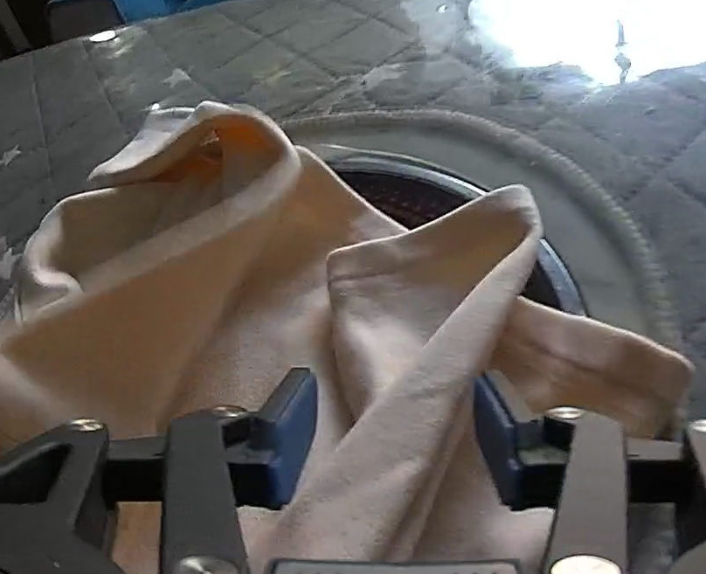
Find the cream garment and give the pixel. (185,287)
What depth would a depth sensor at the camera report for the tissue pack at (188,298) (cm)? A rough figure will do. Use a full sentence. I can't tell, because I don't see any tissue pack.
